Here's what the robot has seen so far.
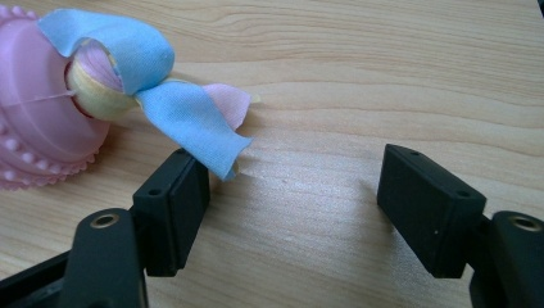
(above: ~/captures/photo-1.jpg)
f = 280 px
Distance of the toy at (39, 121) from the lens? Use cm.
7.4
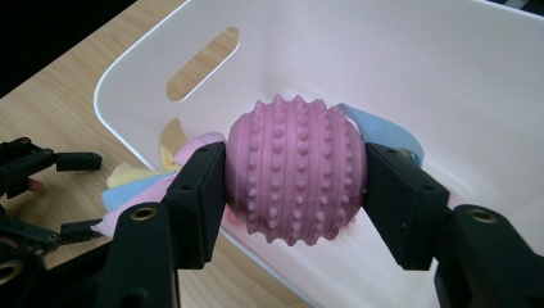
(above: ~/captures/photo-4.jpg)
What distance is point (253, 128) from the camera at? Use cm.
9.4
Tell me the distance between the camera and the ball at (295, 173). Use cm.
8.9
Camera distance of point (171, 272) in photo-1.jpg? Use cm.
6.6
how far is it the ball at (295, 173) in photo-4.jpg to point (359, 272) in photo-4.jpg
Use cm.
17.9
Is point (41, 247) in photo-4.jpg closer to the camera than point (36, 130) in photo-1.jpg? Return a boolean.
False
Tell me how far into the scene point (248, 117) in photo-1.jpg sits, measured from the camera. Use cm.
12.2
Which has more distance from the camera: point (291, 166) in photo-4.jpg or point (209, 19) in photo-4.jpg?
point (209, 19) in photo-4.jpg
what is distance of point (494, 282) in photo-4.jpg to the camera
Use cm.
4.9
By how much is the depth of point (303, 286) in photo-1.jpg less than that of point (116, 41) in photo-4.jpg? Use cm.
31.7
